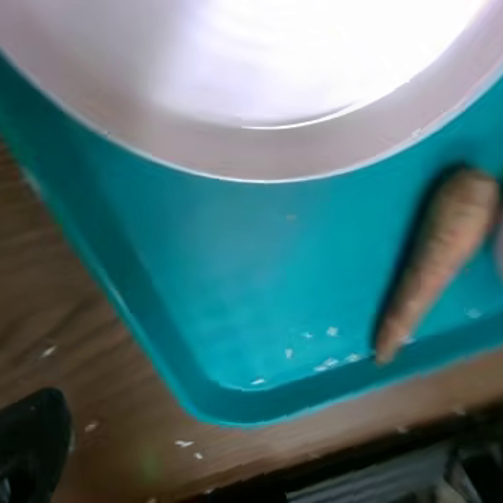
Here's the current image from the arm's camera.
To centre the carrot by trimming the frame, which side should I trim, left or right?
left
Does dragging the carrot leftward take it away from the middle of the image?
no
